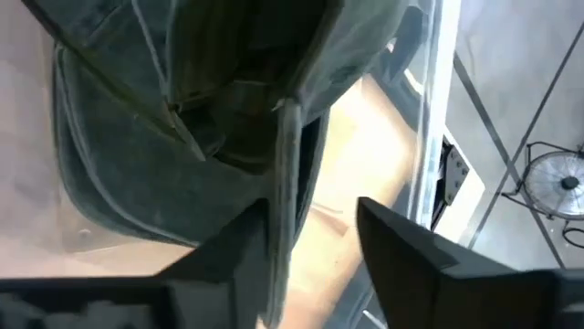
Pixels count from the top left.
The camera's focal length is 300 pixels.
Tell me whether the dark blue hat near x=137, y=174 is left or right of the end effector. Left.
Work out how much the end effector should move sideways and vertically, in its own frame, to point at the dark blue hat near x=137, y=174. Left by 0.119 metres, down by 0.023 metres.
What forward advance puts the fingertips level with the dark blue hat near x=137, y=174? Around 0.097 metres.
